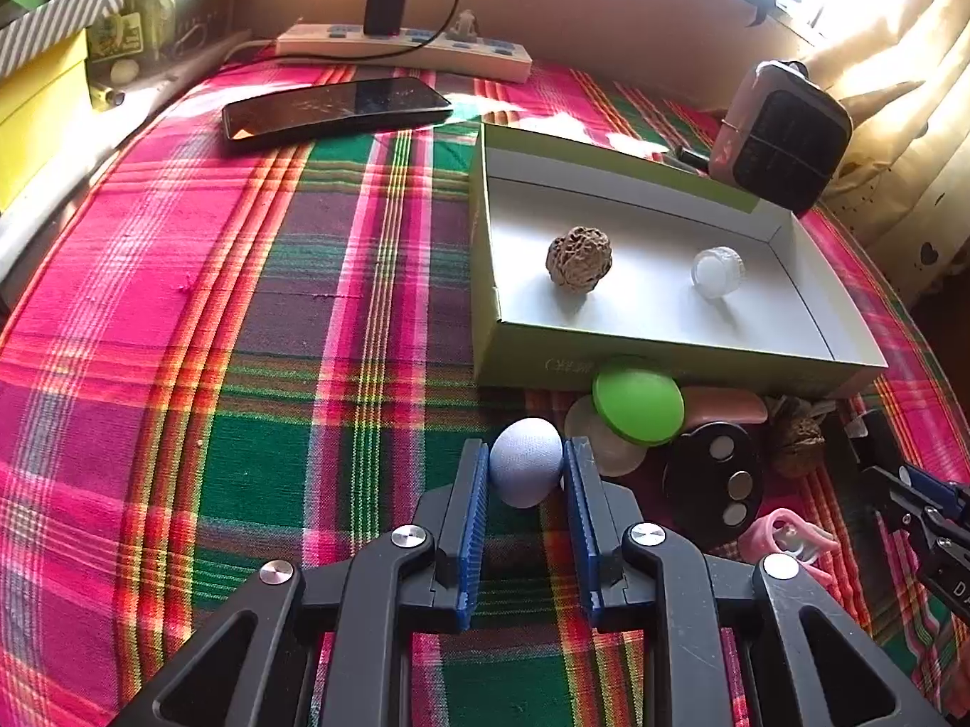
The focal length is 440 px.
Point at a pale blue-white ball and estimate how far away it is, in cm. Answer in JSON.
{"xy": [525, 458], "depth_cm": 11.4}
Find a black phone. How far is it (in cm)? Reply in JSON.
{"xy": [375, 104], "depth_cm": 25.7}
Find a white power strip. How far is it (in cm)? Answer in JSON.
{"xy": [494, 60], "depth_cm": 36.0}
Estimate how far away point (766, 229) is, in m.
0.292
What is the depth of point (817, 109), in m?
0.266
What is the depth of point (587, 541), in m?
0.077
